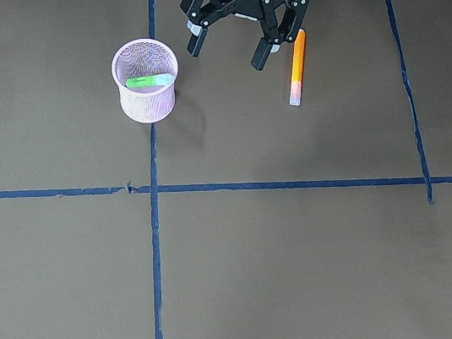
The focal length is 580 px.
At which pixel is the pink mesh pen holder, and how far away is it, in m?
(144, 68), 0.896 m
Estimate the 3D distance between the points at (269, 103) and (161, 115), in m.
0.166
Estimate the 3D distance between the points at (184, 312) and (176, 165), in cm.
20.3
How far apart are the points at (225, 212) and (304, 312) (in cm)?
16.8
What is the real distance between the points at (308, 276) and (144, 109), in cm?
32.8
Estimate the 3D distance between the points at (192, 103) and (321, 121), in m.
0.199
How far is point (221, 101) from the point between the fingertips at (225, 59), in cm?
18.2
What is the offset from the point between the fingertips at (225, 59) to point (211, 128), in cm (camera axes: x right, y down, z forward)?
-1.2, 8.6, 16.4
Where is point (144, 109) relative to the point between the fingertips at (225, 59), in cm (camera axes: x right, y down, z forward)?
-11.1, 5.9, 13.7
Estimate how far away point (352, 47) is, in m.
0.952
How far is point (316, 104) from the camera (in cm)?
90.3
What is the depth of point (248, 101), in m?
0.896
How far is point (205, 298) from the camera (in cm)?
77.8
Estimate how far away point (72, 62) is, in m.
0.913
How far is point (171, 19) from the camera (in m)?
0.950
